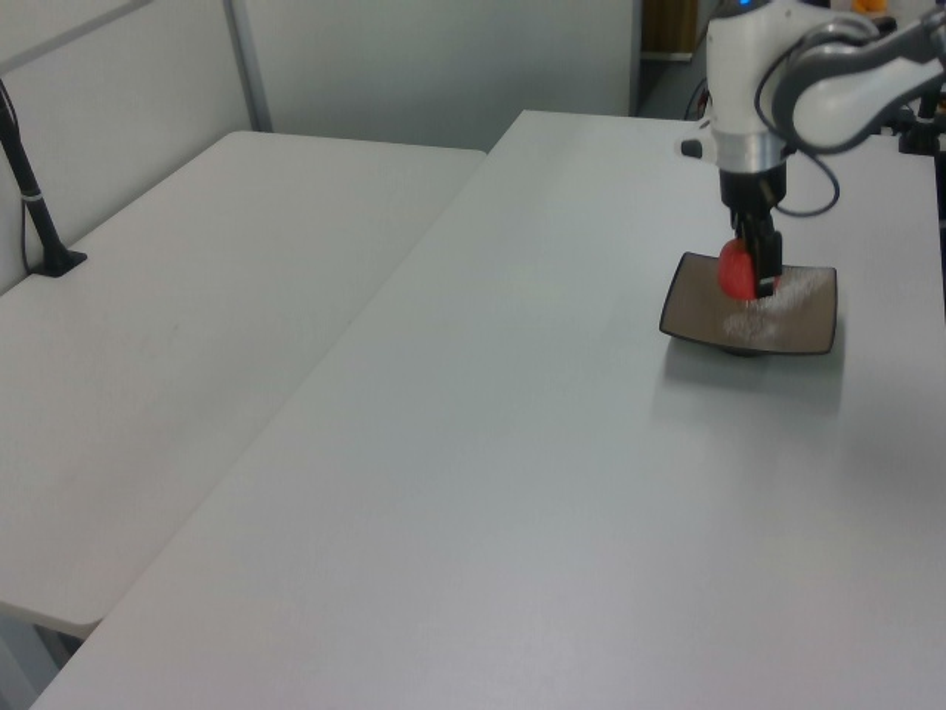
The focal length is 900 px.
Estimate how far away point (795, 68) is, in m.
0.89
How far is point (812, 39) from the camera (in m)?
0.92
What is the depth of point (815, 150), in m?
0.90
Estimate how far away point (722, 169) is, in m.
1.07
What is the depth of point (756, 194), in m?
1.05
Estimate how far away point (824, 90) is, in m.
0.86
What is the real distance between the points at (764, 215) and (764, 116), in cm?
12.7
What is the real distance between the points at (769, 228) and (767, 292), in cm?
9.4
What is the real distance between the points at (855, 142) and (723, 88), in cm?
15.8
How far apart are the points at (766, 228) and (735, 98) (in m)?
0.17
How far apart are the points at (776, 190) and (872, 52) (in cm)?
22.2
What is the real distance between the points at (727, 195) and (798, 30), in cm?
20.4
